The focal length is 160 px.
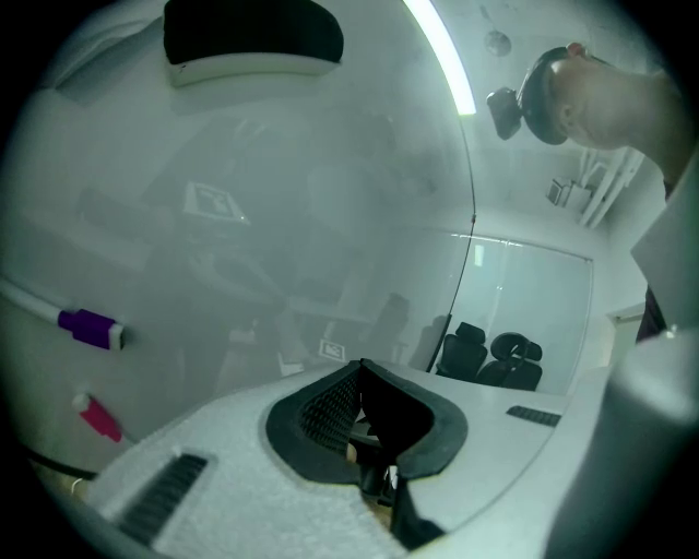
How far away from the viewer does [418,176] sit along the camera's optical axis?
215 mm

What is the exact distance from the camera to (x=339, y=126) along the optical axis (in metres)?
0.106

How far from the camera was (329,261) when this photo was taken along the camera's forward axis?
0.137 m

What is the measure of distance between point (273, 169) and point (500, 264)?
2504mm

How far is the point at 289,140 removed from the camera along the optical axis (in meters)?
0.085

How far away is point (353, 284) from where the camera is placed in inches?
6.57

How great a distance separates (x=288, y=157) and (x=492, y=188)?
2851mm

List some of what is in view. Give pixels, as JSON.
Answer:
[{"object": "purple marker", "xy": [91, 328]}, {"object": "pink marker", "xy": [97, 417]}]

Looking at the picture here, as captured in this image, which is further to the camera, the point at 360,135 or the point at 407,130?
the point at 407,130

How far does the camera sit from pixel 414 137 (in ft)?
0.608

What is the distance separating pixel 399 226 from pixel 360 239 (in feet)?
0.247

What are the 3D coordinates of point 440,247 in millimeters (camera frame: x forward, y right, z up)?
(365, 209, 77)

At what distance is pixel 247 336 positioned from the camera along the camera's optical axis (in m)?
0.099

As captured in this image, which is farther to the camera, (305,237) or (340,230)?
(340,230)

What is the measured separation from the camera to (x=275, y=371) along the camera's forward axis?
0.395ft

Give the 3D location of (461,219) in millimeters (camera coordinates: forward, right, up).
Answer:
(500, 378, 209)

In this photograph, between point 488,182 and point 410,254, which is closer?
point 410,254

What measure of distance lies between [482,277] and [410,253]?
218.6cm
